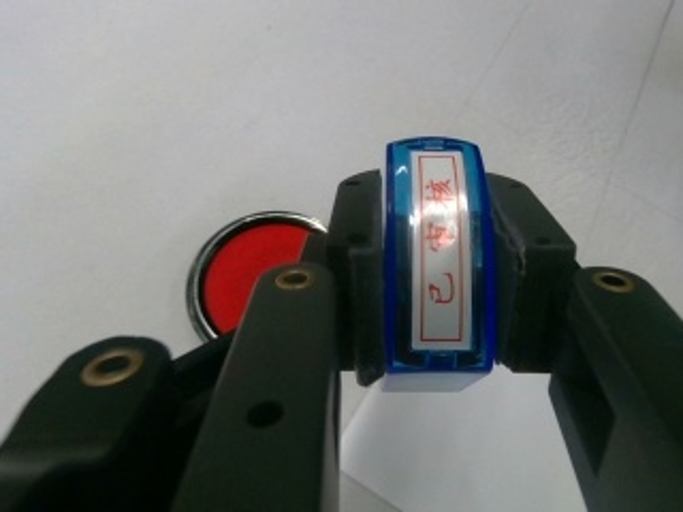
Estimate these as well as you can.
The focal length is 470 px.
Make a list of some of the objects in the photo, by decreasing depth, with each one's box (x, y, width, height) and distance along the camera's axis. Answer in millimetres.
- round red ink pad: [186, 211, 141, 130], 183 mm
- clear blue plastic object: [384, 137, 113, 253], 93 mm

